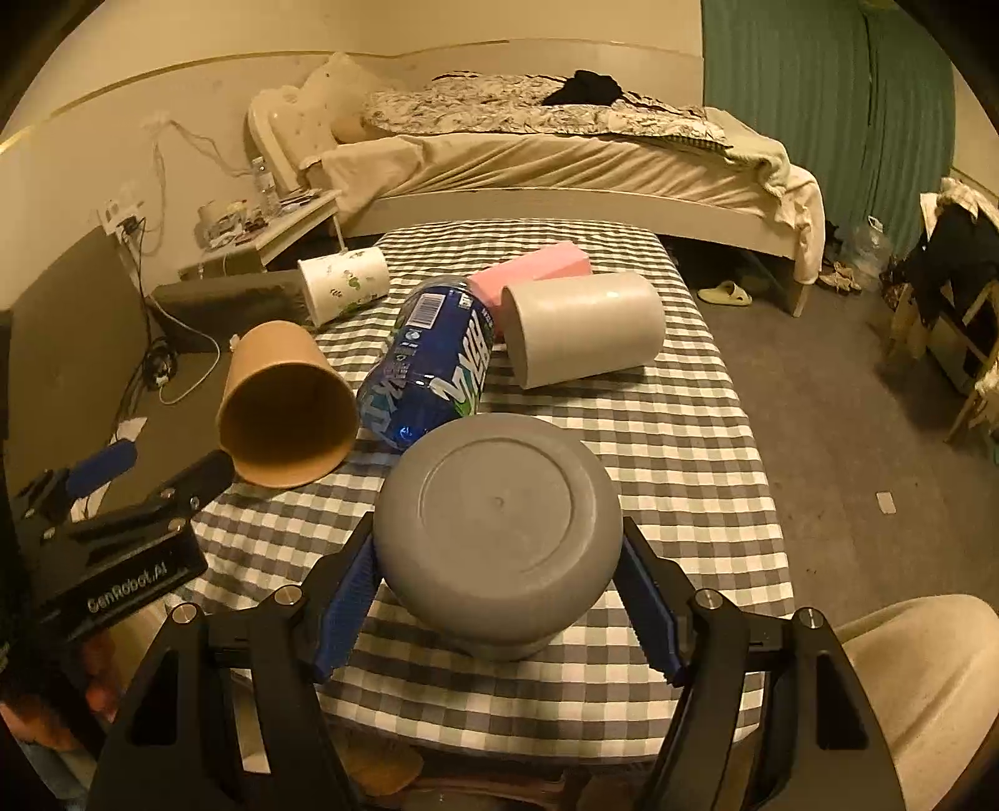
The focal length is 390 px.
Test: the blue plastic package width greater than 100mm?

Nope.

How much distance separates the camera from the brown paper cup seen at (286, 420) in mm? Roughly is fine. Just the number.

253

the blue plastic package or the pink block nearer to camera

blue plastic package

